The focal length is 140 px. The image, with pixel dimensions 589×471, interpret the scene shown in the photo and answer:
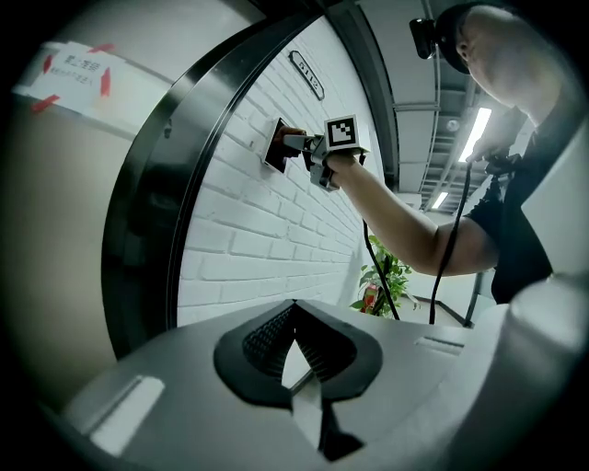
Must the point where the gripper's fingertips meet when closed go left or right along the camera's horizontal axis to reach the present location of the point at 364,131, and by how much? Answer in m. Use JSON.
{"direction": "right", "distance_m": 0.135}

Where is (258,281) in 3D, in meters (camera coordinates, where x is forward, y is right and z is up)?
(0.391, -0.109, -0.140)

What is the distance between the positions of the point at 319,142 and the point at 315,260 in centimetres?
51.3

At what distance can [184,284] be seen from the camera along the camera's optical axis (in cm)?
23.1

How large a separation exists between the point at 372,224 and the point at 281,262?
1.022 ft

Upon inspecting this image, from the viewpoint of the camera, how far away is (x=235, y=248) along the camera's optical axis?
32.0cm

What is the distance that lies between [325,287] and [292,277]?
1.255ft

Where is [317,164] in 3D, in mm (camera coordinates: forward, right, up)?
(293, 52, 158)

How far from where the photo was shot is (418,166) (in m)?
2.145

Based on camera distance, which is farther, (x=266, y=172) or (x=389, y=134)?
(x=389, y=134)

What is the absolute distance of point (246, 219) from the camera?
33.4 cm

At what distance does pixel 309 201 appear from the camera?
0.543 metres

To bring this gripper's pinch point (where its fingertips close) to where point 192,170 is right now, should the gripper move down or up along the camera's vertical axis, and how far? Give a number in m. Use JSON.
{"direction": "up", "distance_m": 0.159}

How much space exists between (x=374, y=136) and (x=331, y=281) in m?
1.913

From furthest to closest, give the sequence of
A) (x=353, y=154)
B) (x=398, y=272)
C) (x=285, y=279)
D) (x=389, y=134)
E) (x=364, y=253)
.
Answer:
1. (x=389, y=134)
2. (x=364, y=253)
3. (x=398, y=272)
4. (x=285, y=279)
5. (x=353, y=154)

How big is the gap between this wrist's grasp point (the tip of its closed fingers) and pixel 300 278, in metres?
0.482

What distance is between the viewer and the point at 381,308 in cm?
115.4

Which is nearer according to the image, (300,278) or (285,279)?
(285,279)

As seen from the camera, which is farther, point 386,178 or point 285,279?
point 386,178

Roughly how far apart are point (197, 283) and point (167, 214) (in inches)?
6.33

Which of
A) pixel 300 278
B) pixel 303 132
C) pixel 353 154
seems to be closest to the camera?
pixel 353 154

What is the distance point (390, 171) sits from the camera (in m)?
3.087

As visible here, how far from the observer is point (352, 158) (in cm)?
25.8

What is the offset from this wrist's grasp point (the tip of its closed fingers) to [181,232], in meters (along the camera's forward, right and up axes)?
(0.095, -0.207, 0.056)

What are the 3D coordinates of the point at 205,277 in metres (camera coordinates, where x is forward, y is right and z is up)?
(0.268, -0.196, -0.096)

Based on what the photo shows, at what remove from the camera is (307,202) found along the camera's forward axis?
1.758 feet

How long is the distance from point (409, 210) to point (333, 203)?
531 mm
